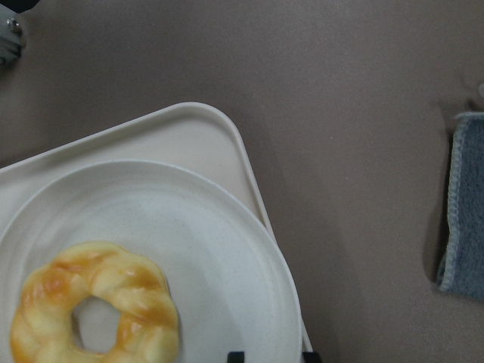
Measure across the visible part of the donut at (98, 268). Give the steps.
Actual span ≈ 9.3 cm
Opposite edges: (20, 302), (172, 302)
Span in pixels = 172 − 20 = 152 px
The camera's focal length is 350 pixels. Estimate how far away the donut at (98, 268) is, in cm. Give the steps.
Depth = focal length × actual span / span in pixels = 350 × 9.3 / 152 = 21.4 cm
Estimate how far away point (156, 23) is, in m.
0.239
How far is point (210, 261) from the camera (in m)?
0.234
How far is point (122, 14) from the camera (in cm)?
24.2
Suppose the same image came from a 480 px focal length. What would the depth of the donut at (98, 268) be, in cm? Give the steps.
Depth = focal length × actual span / span in pixels = 480 × 9.3 / 152 = 29.4 cm
